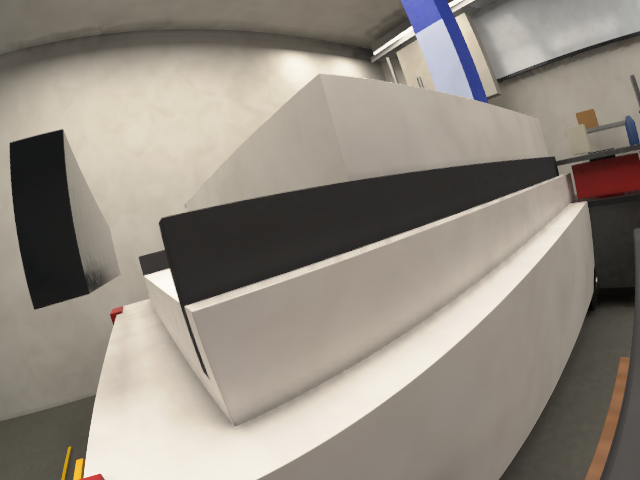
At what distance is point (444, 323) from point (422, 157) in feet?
1.98

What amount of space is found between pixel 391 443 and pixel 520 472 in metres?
1.04

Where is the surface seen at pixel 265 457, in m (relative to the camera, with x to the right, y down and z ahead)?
(-0.078, 0.313, 0.381)

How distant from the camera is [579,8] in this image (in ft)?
7.58

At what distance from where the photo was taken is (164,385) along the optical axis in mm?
688

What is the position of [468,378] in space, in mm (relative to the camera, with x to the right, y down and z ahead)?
(332, 309, 613)

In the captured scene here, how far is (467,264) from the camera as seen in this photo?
0.89 m

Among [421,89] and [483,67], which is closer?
[421,89]

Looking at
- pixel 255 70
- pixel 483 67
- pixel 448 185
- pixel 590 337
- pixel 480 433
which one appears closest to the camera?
pixel 480 433

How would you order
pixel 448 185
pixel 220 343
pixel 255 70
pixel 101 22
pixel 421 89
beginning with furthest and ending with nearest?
pixel 255 70
pixel 101 22
pixel 421 89
pixel 448 185
pixel 220 343

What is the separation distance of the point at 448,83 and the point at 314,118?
1.34 meters

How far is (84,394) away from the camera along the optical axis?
97.96 inches

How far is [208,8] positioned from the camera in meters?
3.14

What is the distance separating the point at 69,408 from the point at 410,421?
3533 millimetres

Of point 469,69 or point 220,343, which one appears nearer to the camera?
point 220,343

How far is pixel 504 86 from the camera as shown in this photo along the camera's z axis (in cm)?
375.5

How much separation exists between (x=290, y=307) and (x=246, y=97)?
13.091 feet

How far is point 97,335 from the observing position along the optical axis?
8.799 feet

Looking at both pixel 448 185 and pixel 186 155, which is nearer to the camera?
pixel 448 185

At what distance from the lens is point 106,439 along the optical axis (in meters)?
0.44

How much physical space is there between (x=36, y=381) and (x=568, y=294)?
14.749 feet

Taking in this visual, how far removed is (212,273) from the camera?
0.55 meters

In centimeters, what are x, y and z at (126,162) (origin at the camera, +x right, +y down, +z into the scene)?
(-213.4, -85.5, 300.0)
